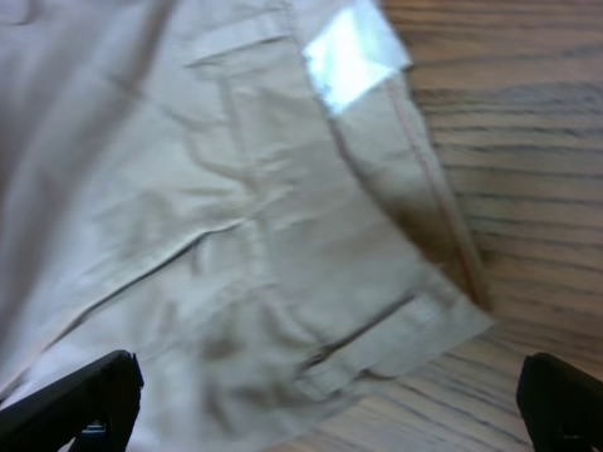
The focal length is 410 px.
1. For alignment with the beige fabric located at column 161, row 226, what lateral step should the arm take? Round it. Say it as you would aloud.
left: ten centimetres
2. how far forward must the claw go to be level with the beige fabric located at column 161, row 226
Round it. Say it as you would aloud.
fourteen centimetres
